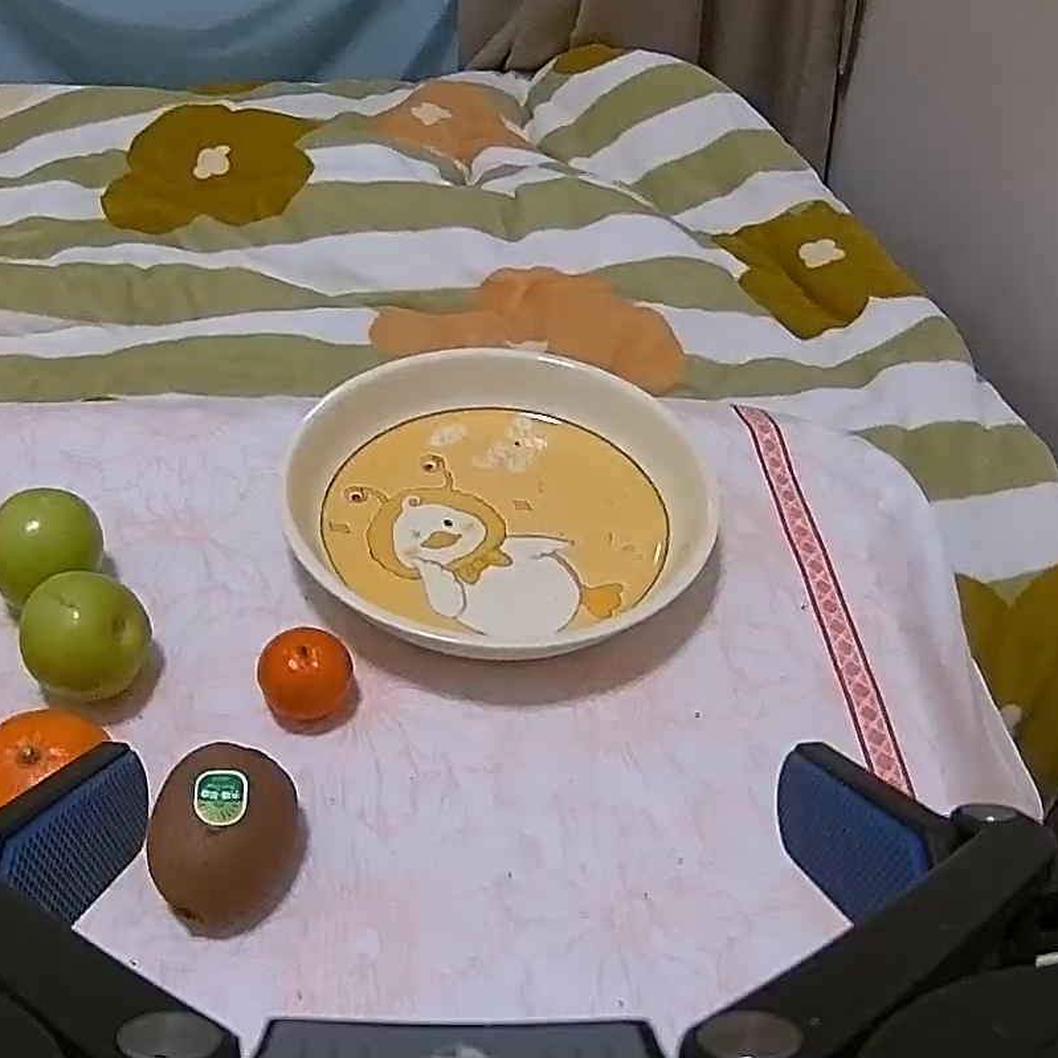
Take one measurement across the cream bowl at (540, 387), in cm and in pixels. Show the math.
True size ≈ 19.6 cm
Edge pixels: (282, 504), (718, 504)
Size in the image = 718 − 282 = 436 px
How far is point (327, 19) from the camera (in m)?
1.508
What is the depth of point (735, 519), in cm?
48.0
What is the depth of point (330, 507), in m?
0.470
